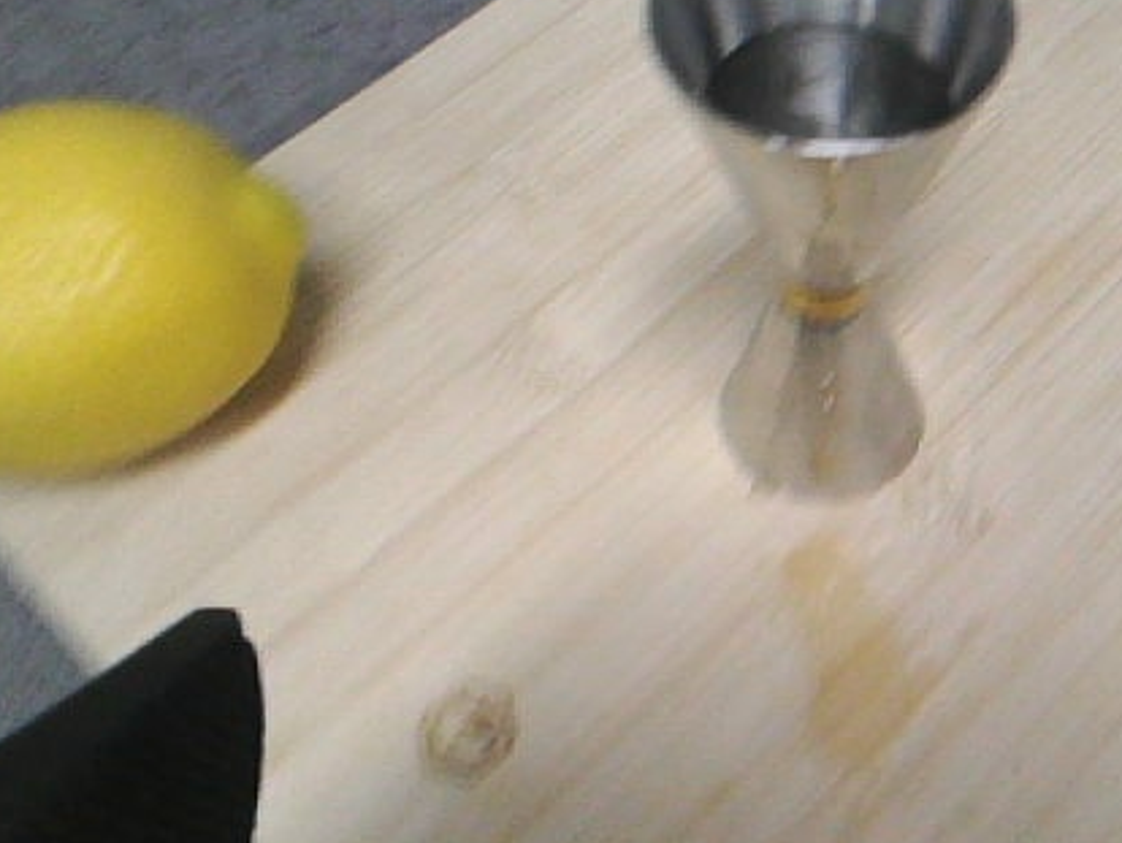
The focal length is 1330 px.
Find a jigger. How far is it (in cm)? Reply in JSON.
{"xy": [833, 25], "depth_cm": 19.0}
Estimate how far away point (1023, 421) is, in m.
0.267
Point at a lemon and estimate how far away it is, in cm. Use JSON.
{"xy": [90, 261], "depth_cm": 22.2}
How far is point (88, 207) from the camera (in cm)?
22.3
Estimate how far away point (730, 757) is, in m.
0.235
